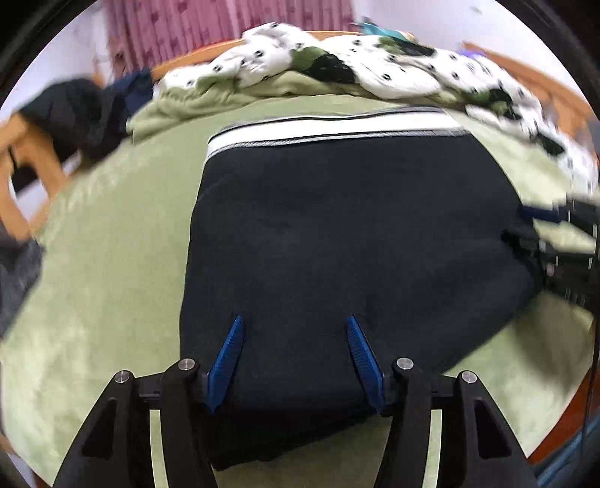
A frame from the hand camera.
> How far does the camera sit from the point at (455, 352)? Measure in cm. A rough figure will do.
11 cm.
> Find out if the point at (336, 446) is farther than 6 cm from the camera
Yes.
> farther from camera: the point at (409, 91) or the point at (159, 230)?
The point at (409, 91).
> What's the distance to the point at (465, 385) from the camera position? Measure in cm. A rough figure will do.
6 cm.
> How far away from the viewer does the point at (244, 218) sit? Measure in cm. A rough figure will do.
16 cm.
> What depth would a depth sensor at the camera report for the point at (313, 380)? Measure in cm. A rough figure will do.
9 cm.
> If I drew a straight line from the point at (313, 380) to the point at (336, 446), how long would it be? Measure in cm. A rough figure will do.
5 cm.
